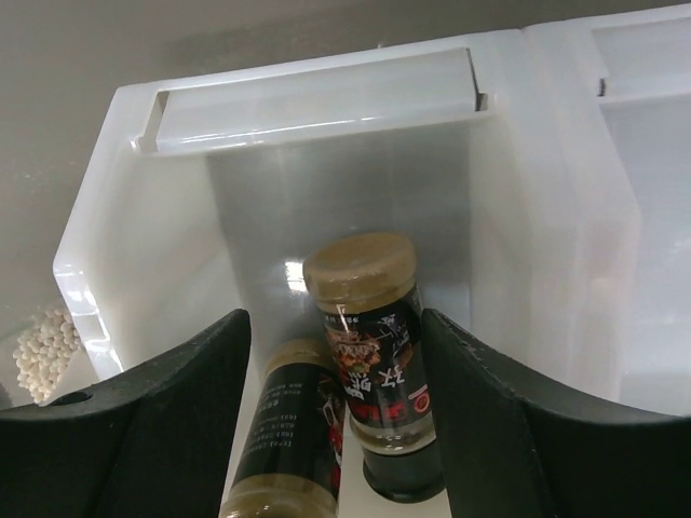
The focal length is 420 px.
Tell me if the tilted tan-capped bottle at (368, 313) is beyond 9 in from the camera.
nope
how far away is point (567, 251) from the camera in this shot
Measure in inches.
~3.4 in
Compared with point (530, 273), is point (248, 41) farther from the camera?
yep
Along the viewing direction, how far away is point (227, 181)? Measure in inches.
~6.5 in
So how far is the tilted tan-capped bottle at (368, 313) from point (557, 334)? Measure in inches.
~2.4 in
At what distance from the camera does point (557, 334) appear? Measure in inches.
~3.7 in
